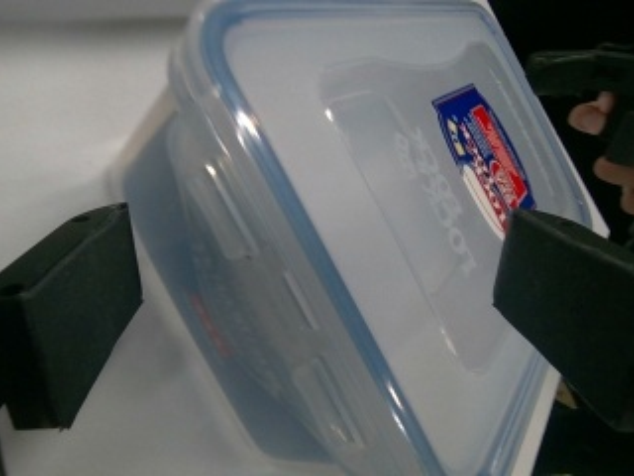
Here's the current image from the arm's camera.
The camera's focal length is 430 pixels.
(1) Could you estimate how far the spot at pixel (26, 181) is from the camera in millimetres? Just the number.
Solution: 112
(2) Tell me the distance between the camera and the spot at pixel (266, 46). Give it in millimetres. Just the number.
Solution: 91
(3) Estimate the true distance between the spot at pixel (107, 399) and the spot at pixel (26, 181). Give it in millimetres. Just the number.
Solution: 63
